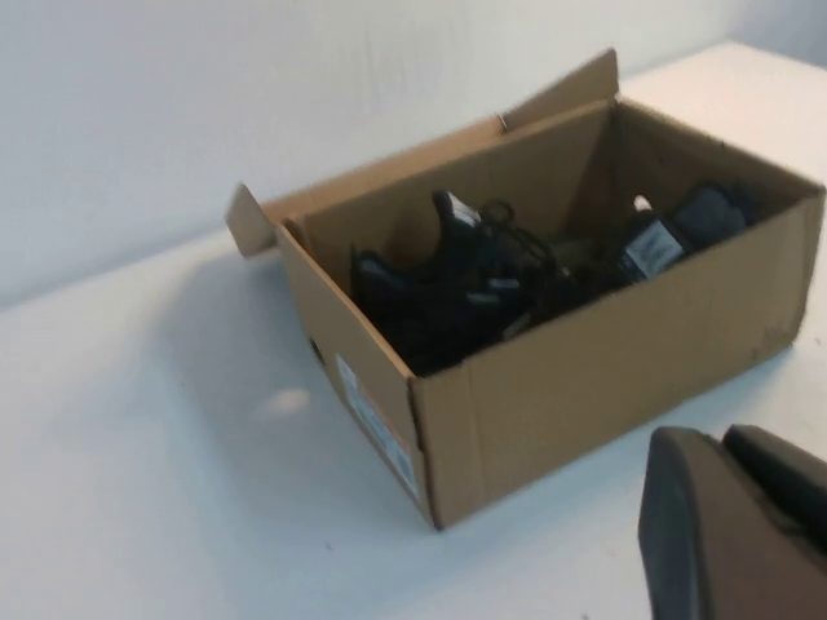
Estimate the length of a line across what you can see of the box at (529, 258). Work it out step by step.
Real size ≈ 33.5 cm
Endpoints: (325, 366), (737, 150)
Size in pixels = sqrt((737 - 325)^2 + (366 - 150)^2) = 465 px
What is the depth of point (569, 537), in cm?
48.1
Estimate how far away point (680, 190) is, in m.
0.623
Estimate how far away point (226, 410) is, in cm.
61.8
